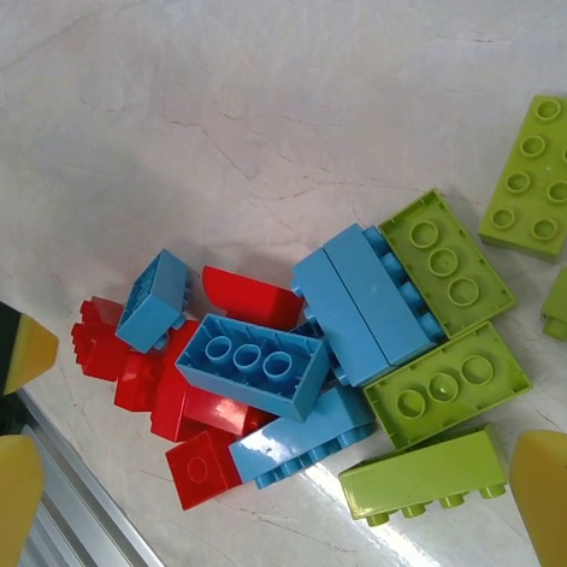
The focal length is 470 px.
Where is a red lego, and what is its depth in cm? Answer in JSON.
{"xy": [201, 464], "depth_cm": 24.4}
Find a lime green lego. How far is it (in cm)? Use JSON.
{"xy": [565, 133], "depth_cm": 19.2}
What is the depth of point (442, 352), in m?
0.207
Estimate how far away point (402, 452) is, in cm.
20.4
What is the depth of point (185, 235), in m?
0.306
